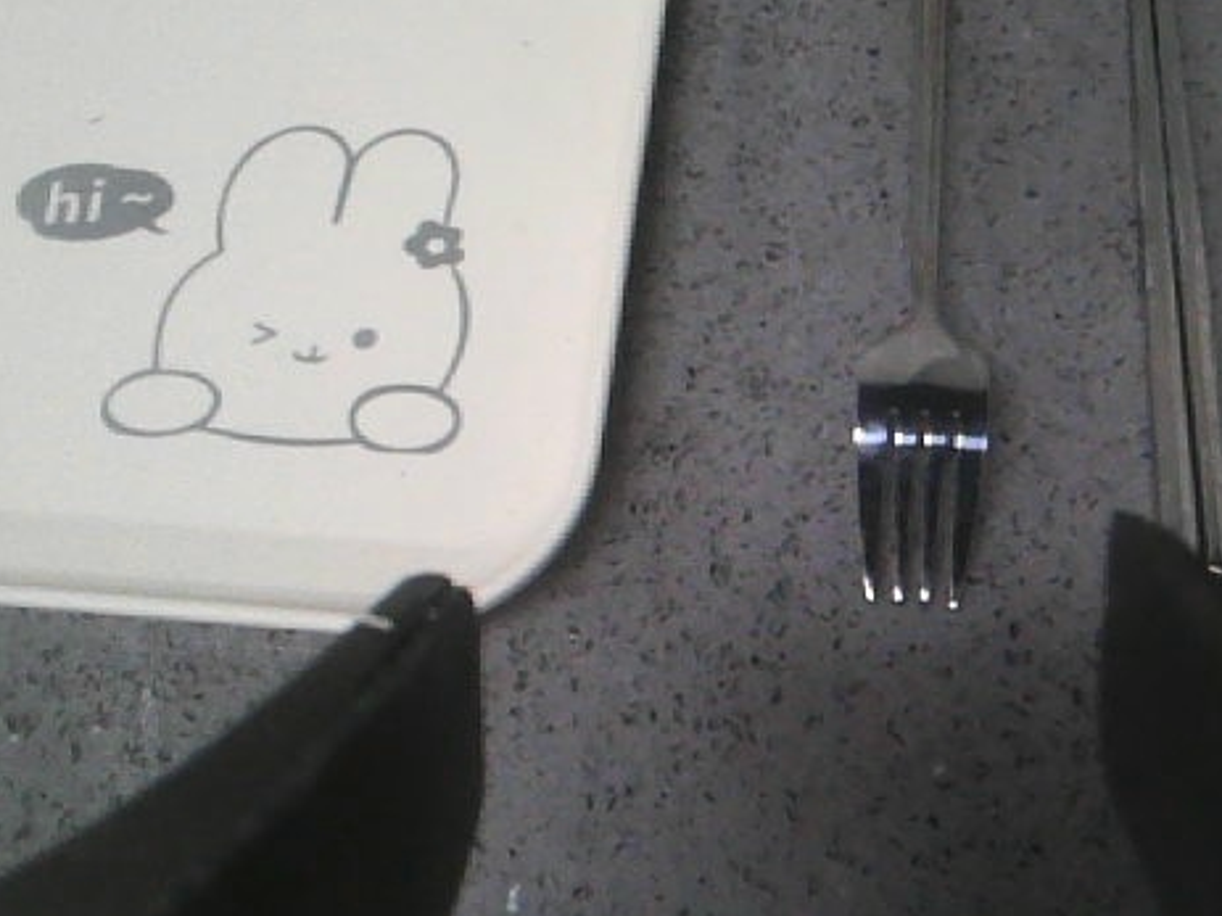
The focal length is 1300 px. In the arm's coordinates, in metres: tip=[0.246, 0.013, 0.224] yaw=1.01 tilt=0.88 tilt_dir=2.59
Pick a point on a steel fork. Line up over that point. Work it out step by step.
Steel fork: at (919, 436)
Where the gripper would land: (817, 836)
Error right in the picture ≈ 0.021 m
Error up in the picture ≈ 0.066 m
Picture right, in the arm's axes = (cos(yaw), sin(yaw)) = (cos(1.01), sin(1.01)) = (0.532, 0.847)
Picture up, in the arm's axes = (-sin(yaw), cos(yaw)) = (-0.847, 0.532)
Move = error right * picture right + error up * picture up = 0.021 * (0.532, 0.847) + 0.066 * (-0.847, 0.532) = (-0.045, 0.053) m
Target = tip + move = (0.246, 0.013) + (-0.045, 0.053) = (0.201, 0.066) m
Length of the move = sqrt((-0.045)^2 + 0.053^2) = 0.070 m
Lined up before moving (within 0.02 m)? 0.070 >= 0.02, so no
